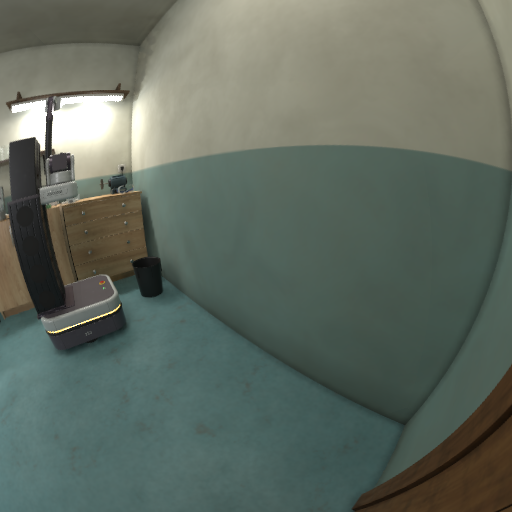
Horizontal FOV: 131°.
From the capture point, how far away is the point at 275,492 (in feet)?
1.451

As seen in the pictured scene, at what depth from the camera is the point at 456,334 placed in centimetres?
46.1

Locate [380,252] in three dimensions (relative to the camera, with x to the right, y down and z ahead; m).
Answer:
(0.379, -0.011, 0.611)

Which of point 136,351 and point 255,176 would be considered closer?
point 255,176

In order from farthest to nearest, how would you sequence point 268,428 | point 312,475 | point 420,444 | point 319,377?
1. point 319,377
2. point 268,428
3. point 312,475
4. point 420,444

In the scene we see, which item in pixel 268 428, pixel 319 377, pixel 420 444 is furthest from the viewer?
pixel 319 377

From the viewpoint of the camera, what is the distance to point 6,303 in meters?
1.007

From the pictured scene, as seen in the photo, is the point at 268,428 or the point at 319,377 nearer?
the point at 268,428

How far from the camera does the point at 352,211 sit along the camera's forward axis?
64.5 cm

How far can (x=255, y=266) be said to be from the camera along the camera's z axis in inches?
40.42

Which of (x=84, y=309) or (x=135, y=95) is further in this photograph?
(x=135, y=95)

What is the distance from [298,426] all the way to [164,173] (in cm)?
172.7

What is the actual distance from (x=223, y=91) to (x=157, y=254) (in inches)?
60.16

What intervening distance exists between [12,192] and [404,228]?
5.576 feet

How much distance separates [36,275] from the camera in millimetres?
806

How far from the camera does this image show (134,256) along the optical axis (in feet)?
6.314

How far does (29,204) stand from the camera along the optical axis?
2.330ft

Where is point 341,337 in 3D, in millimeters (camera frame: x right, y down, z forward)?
(329, 314, 781)

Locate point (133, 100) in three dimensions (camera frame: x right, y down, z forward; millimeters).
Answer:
(-1328, -1686, 1763)

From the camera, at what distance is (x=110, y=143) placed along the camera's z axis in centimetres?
178.4

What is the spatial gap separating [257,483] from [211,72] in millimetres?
1810

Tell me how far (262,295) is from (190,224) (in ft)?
2.185

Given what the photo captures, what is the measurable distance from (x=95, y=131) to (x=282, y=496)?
2.933 m
